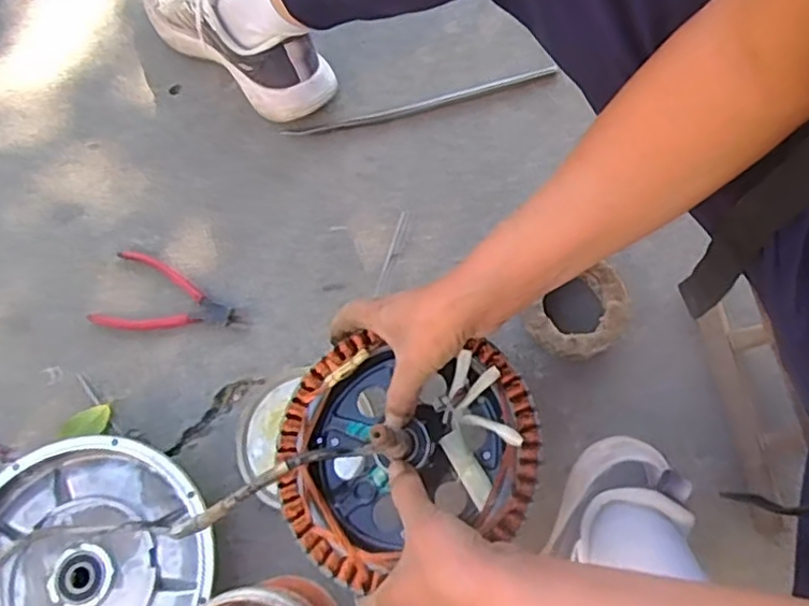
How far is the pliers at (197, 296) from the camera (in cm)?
64.9
